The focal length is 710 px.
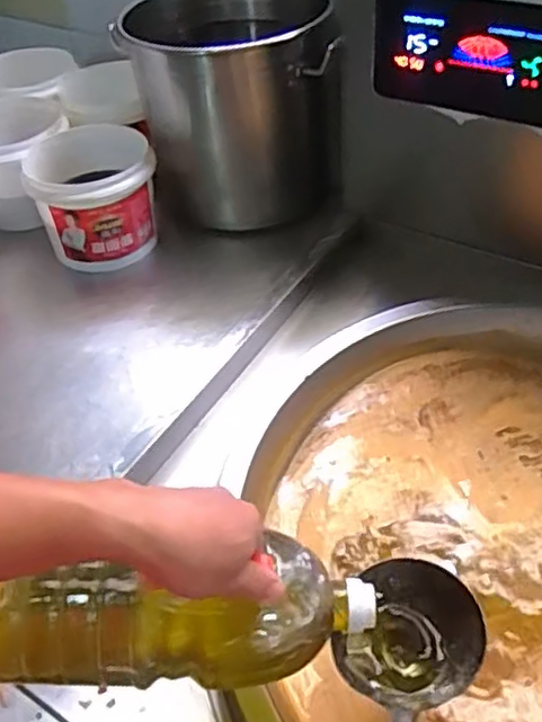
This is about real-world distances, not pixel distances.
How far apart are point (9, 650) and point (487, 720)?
39.9cm

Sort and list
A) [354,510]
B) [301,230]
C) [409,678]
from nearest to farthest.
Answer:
[409,678]
[354,510]
[301,230]

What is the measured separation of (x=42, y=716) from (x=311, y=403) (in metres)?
0.414

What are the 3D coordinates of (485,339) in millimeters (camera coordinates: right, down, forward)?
(284, -31, 955)

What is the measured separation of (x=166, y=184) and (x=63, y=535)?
81.0 cm

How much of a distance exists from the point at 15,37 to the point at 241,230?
3.744 feet

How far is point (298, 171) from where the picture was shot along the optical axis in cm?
108.2

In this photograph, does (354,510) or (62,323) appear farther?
(62,323)

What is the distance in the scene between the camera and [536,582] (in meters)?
0.724

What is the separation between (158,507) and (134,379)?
1.544ft

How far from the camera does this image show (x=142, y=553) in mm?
442

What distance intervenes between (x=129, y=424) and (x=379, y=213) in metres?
0.557

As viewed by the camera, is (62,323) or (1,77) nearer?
(62,323)

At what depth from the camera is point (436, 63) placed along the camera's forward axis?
875mm

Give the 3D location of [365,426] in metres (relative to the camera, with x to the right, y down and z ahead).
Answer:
(0.114, 0.076, 0.876)

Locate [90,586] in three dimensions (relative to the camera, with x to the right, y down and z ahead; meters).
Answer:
(-0.128, 0.157, 0.524)

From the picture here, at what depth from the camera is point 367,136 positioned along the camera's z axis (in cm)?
103.6

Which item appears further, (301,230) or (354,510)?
(301,230)

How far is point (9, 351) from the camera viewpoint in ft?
3.275

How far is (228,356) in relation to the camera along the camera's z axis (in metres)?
0.927

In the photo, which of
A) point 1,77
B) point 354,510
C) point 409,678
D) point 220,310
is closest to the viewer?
point 409,678

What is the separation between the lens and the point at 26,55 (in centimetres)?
134.4

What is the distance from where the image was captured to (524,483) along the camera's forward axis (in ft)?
2.637
